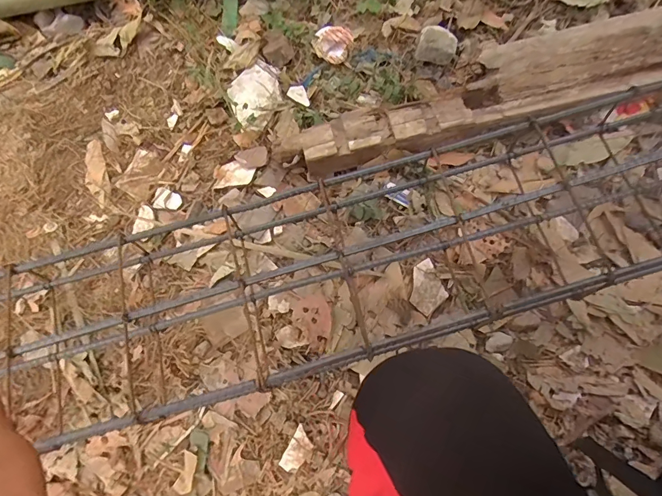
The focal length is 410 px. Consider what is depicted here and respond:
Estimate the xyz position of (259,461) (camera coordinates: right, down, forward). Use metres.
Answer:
(-0.106, 0.316, 0.601)

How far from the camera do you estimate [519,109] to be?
2.337 ft

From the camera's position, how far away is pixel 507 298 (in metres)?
0.662

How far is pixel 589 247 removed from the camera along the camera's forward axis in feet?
2.228

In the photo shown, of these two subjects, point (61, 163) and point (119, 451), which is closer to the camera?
point (119, 451)

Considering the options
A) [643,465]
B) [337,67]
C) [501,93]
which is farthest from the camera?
[337,67]

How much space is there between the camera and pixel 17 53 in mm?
821

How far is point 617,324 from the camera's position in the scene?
63.1 cm

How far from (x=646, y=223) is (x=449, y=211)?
32.6 cm

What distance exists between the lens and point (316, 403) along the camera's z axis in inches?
24.34

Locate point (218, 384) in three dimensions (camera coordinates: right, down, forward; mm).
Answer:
(-176, 215, 638)

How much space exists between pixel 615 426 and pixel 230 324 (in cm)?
59.7

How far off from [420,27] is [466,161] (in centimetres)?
27.6

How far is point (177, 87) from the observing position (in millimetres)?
792

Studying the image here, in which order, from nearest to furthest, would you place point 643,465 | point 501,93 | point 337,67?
1. point 643,465
2. point 501,93
3. point 337,67

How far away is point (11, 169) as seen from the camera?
741mm

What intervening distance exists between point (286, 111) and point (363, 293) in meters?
0.364

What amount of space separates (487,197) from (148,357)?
0.628 m

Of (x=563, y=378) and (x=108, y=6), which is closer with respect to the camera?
(x=563, y=378)

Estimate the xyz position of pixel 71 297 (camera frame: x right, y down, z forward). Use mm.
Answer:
(-438, 84, 686)

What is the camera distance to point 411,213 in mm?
719

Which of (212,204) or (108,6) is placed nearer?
(212,204)

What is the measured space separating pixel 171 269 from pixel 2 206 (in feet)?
1.069
